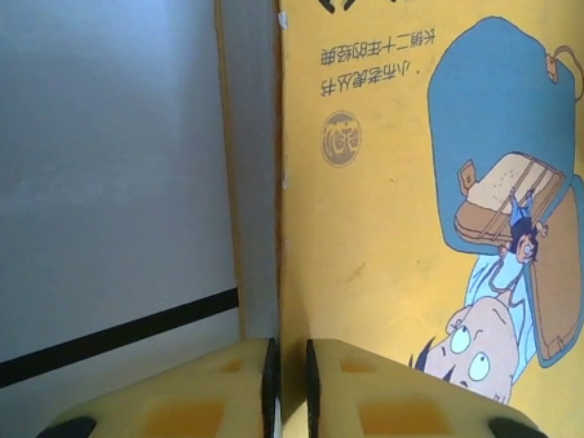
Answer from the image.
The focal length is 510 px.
Gripper needs to face the book at [459, 0]. What's the shift across and up/down? Measure in cm. right 3.3 / up 5.9
How far in the gripper's pointing direction does the book at [459, 0] lie beyond the fingertips? Measure in cm. 3.5
